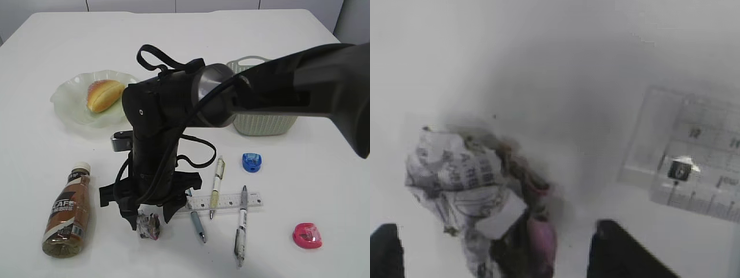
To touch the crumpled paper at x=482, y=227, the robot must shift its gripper 0.3 centimeters left, 0.3 centimeters up and 0.1 centimeters back.
